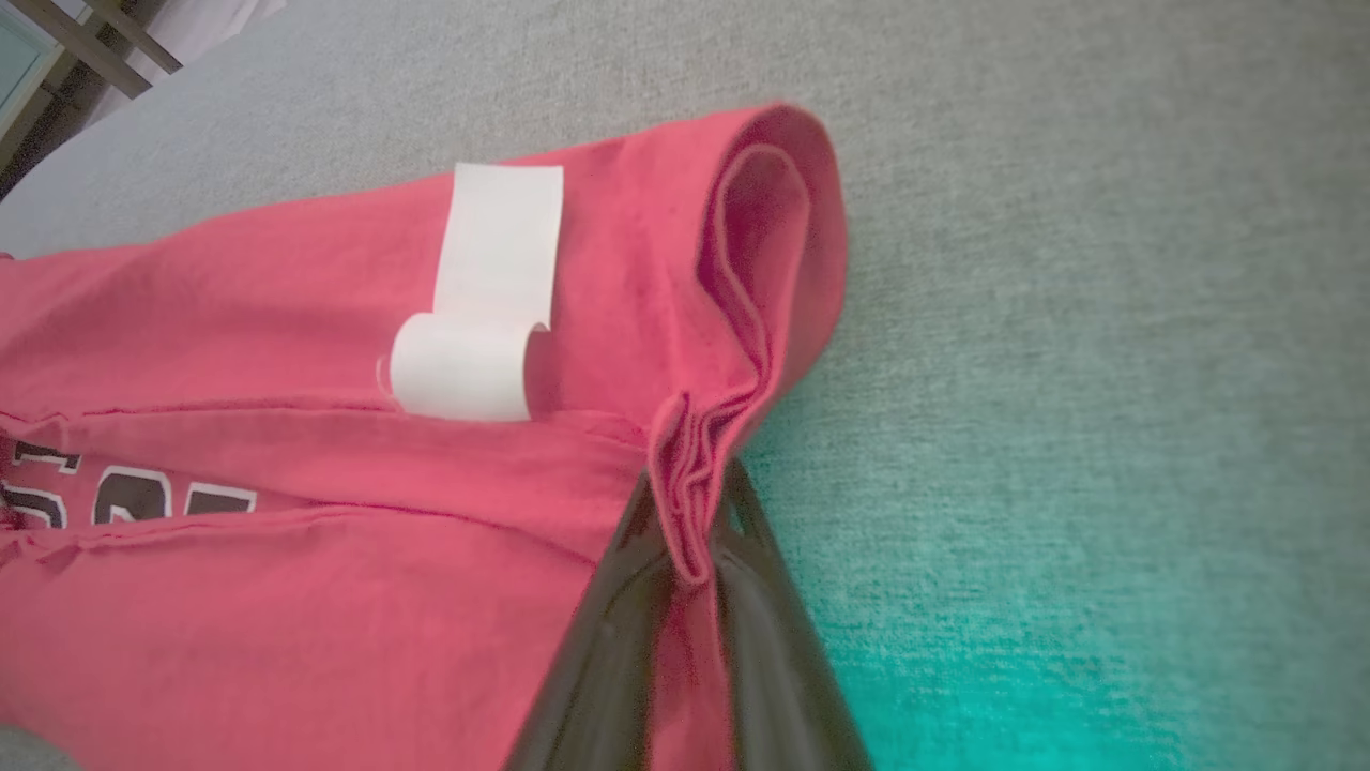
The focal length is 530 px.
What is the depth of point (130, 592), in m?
0.133
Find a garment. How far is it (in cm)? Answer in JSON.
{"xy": [311, 619], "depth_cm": 11.2}
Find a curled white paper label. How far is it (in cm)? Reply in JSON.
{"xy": [458, 351], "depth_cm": 10.6}
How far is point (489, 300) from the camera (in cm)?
11.7
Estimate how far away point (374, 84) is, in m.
0.183
